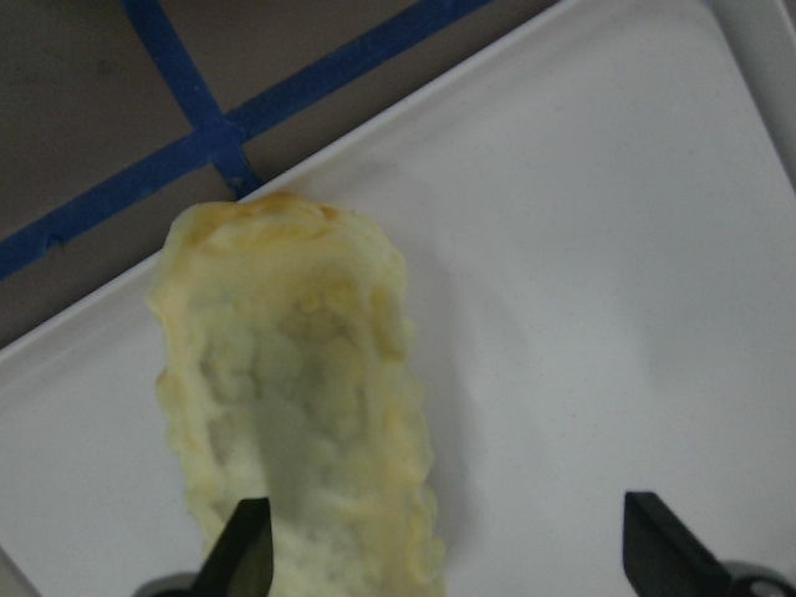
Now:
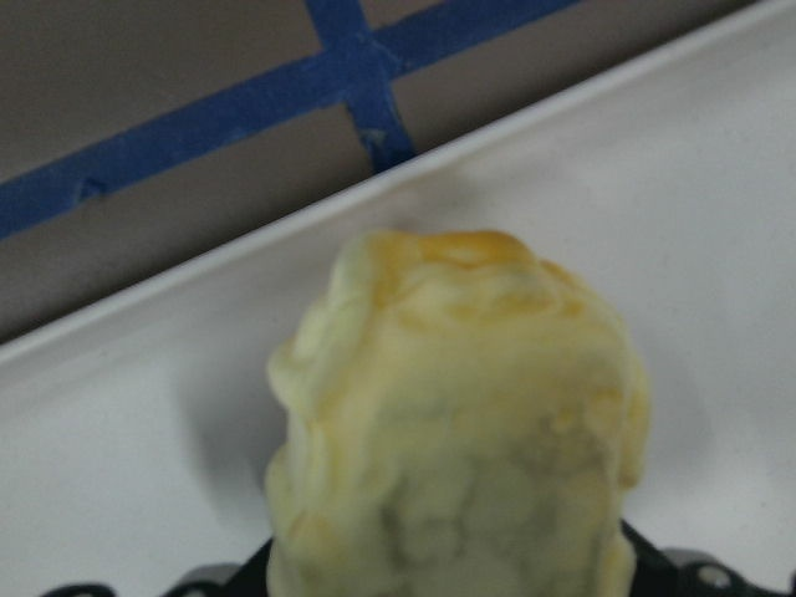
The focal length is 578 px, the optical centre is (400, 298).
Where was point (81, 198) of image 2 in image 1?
[47, 247]
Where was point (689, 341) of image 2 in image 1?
[484, 295]
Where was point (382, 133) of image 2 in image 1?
[241, 179]
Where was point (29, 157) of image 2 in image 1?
[11, 225]
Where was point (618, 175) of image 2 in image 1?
[406, 186]
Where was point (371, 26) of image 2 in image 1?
[223, 111]
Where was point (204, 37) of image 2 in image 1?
[115, 133]
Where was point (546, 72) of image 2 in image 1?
[344, 125]
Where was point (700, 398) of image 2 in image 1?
[502, 336]
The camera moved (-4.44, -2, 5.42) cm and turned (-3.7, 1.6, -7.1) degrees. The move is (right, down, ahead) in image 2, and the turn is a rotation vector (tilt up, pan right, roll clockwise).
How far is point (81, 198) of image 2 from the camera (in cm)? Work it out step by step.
In image 1: (47, 247)
Lens distortion: small
Corrected for the turn = (47, 247) rotated by (3.7, -1.6, 7.1) degrees = (32, 162)
Parallax in x = 32 - 81 = -49 px
Pixels from centre = 32 - 400 = -368 px
Depth = (focal length * move right - pixels from centre * move ahead) / parallax = (578 * (-4.44) - (-368) * 5.42) / (-49) = (-2566.32 - (-1994.56)) / (-49) = -571.76 / (-49) = 11.7 cm
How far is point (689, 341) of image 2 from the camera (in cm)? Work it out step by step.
In image 1: (484, 295)
Lens distortion: small
Corrected for the turn = (484, 295) rotated by (3.7, -1.6, 7.1) degrees = (470, 267)
Parallax in x = 470 - 689 = -219 px
Pixels from centre = 470 - 400 = 70 px
Depth = (focal length * move right - pixels from centre * move ahead) / parallax = (578 * (-4.44) - 70 * 5.42) / (-219) = (-2566.32 - 379.4) / (-219) = -2945.72 / (-219) = 13.5 cm
